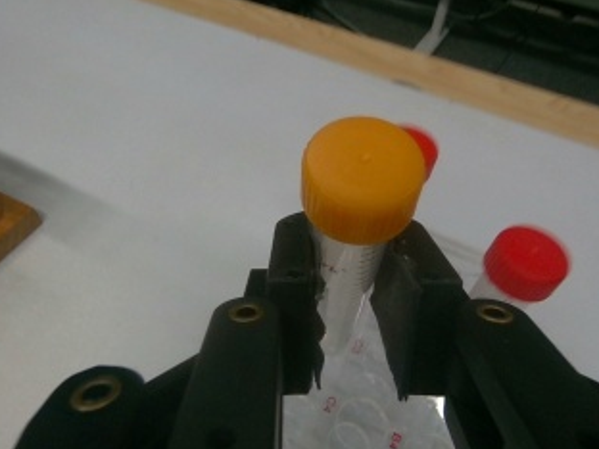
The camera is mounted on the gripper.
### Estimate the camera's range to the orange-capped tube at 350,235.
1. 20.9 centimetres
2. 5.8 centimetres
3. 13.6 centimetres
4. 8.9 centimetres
2. 5.8 centimetres

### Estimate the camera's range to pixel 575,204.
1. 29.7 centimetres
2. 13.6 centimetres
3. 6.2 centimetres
1. 29.7 centimetres

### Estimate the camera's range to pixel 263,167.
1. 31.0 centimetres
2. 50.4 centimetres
1. 31.0 centimetres

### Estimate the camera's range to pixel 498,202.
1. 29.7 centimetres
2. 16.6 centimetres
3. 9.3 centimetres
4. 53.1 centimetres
1. 29.7 centimetres

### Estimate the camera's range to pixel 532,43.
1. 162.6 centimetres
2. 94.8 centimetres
1. 162.6 centimetres

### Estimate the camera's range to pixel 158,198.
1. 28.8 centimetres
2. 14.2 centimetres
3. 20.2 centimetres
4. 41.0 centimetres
1. 28.8 centimetres

